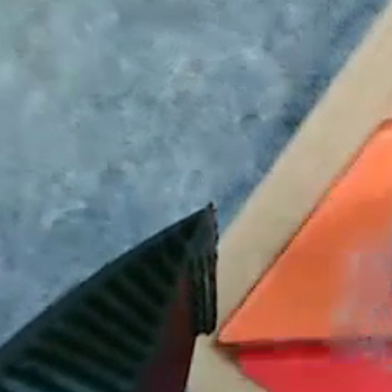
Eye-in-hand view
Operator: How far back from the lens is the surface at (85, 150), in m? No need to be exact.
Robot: 0.15 m
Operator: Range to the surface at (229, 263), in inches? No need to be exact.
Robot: 5 in
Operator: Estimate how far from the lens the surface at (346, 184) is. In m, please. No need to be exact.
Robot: 0.13 m
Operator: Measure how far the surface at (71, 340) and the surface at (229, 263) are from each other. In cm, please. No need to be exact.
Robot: 4 cm
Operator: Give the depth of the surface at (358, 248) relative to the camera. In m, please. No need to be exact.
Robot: 0.13 m
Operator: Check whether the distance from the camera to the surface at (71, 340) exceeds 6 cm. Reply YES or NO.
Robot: YES
